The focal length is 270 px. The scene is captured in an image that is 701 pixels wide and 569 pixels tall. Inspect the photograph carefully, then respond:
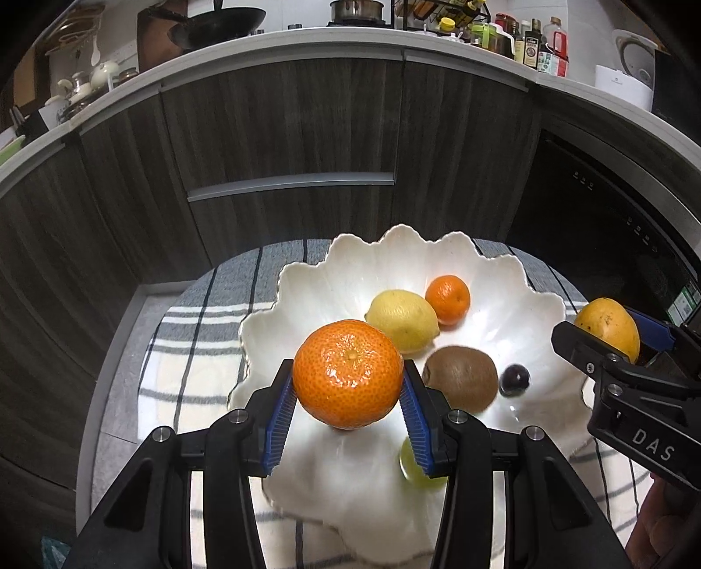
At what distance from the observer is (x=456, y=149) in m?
0.60

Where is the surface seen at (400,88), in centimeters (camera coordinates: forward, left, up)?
(48.2, -12.2, 48.8)

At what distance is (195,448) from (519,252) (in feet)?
1.49

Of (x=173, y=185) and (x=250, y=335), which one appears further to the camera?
(x=173, y=185)

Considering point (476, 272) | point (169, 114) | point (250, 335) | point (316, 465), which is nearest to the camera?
point (316, 465)

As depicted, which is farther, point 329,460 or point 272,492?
point 329,460

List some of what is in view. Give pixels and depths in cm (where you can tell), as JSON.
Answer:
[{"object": "pale green fruit", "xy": [415, 470]}, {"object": "bowl", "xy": [306, 280], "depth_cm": 23.6}, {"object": "small mandarin", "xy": [448, 300], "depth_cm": 23.7}, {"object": "dark grape", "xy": [515, 379], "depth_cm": 19.7}, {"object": "kiwi", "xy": [461, 377], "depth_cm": 17.3}, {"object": "lemon", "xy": [402, 320], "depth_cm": 20.6}]

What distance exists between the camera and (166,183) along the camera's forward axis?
59.4 centimetres

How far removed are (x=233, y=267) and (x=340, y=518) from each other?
0.31m

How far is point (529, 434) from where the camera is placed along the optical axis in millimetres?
60

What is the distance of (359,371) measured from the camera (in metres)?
0.09

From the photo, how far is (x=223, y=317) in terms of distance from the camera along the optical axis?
0.28 m

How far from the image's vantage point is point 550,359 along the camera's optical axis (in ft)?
0.64

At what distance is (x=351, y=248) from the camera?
0.26 meters

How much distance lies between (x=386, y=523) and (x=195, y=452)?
143 millimetres

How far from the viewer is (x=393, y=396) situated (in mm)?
97

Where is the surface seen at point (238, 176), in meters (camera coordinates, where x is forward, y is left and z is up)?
(0.626, 0.293, 0.323)

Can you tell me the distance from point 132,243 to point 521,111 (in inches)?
51.18
